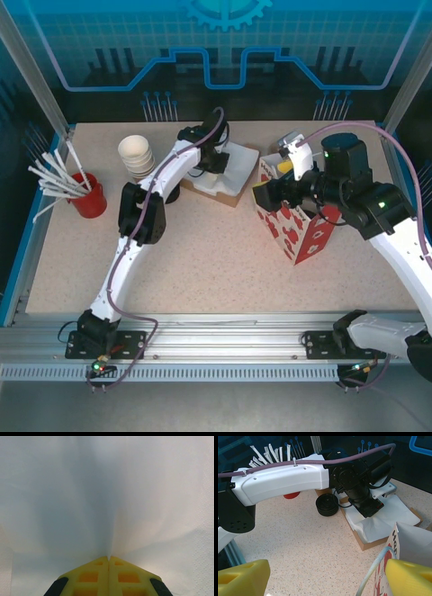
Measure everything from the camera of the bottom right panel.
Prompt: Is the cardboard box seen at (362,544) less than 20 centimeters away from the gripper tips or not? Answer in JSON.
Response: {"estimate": false}

